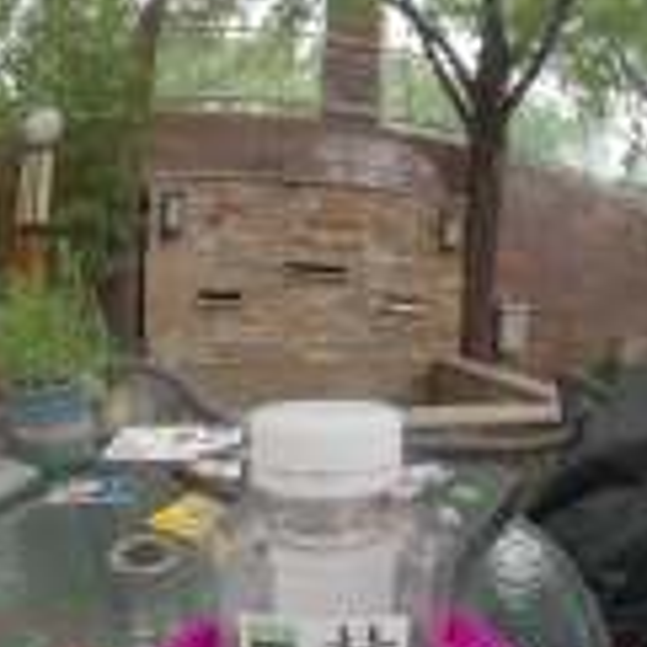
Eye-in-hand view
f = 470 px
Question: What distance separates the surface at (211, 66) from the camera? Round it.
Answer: It's roughly 310 centimeters from the lens.

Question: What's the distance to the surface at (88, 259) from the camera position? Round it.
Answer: About 250 centimeters.

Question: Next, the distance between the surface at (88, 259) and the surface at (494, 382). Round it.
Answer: My estimate is 255 centimeters.

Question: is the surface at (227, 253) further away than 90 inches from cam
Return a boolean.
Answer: true

